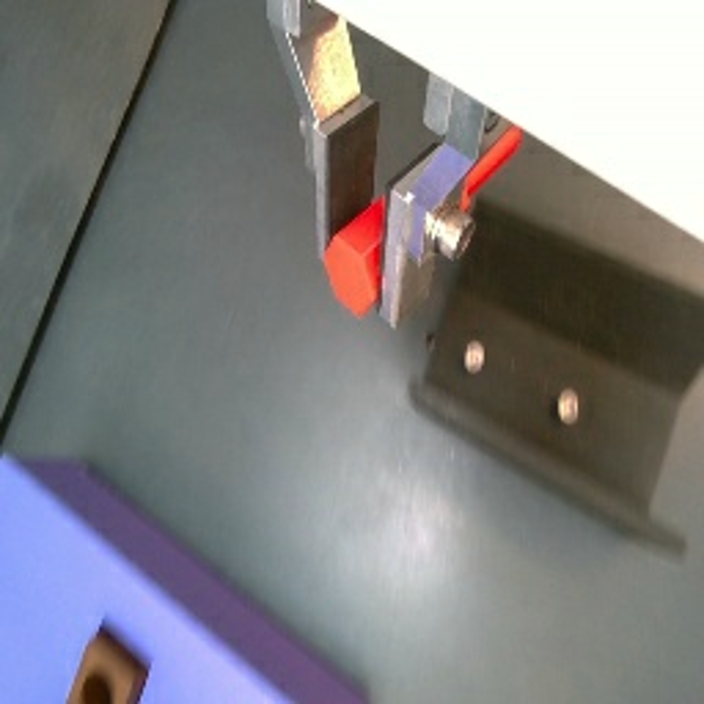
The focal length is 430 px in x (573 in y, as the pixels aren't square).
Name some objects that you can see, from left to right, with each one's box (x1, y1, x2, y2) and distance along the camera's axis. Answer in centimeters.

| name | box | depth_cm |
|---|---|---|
| purple block with hole | [0, 456, 366, 704] | 22.8 |
| black metal bracket | [412, 209, 704, 553] | 22.5 |

